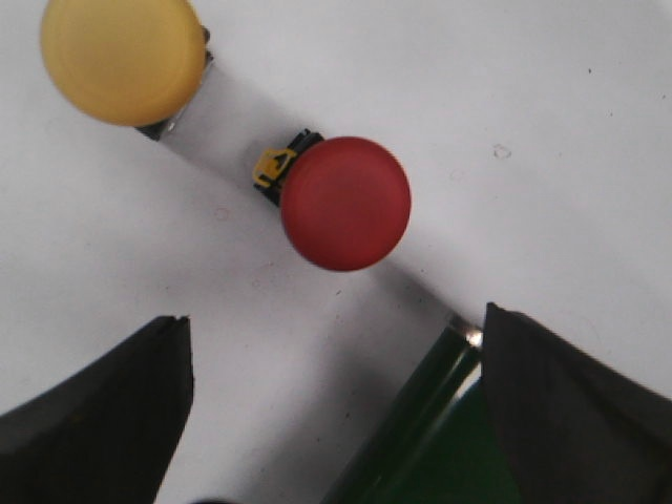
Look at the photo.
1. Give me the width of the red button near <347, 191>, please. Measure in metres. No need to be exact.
0.04 m.
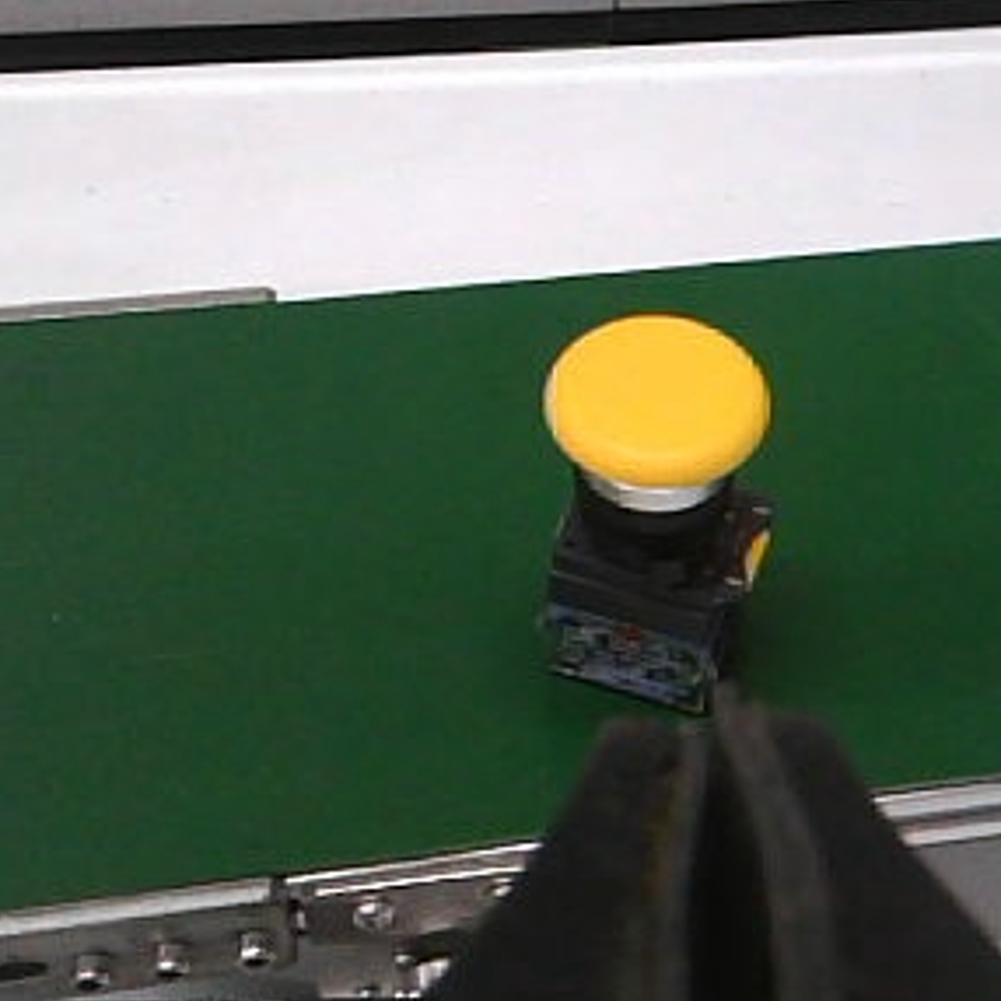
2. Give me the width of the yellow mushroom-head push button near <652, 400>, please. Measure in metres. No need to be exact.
0.04 m.
